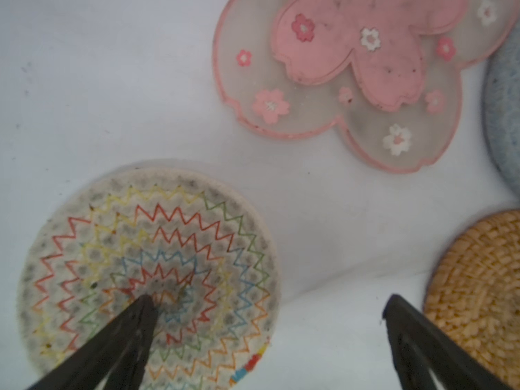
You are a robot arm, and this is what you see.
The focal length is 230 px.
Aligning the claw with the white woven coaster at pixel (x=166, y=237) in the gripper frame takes 4.2 cm to the left and 2.1 cm up.
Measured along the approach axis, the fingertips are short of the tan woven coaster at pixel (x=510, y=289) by 2.4 cm.
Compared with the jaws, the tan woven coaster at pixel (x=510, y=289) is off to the right.
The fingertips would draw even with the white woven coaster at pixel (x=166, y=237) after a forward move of 1.6 cm.
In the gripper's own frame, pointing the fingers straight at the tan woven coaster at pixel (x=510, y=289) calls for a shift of 13.3 cm to the right and 2.1 cm down.
